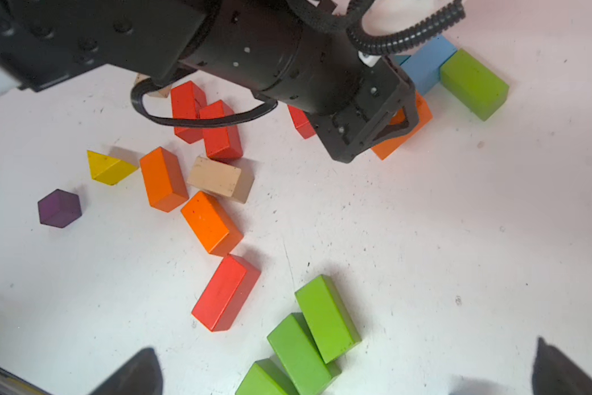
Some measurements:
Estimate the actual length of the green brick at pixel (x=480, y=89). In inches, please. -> Roughly 2.7 in.
